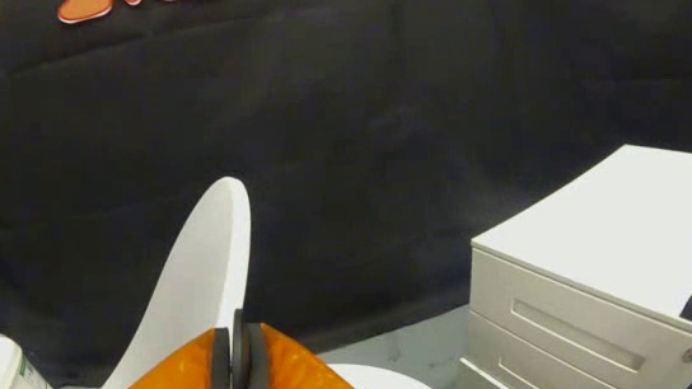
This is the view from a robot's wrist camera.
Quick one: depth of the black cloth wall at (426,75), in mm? 1213 millimeters.
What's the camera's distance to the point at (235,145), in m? 1.046 meters.
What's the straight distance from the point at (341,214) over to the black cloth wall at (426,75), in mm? 545 millimeters.
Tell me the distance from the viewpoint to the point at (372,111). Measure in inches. 46.8 inches.
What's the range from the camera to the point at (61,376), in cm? 112.9 centimeters.
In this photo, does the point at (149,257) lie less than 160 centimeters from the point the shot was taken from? Yes.
